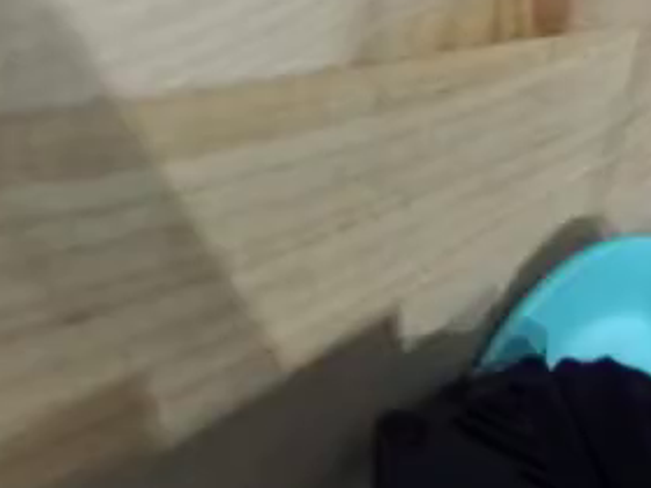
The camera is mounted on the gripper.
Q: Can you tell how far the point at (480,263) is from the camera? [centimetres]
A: The camera is 18.5 cm from the point at (480,263).
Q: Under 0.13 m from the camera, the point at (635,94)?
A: No
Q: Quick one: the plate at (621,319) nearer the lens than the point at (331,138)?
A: No
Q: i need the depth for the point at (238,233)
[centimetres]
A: The depth is 12.4 cm.
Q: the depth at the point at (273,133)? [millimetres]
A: That's 124 mm.
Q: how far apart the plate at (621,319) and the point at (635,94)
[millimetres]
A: It's about 61 mm.
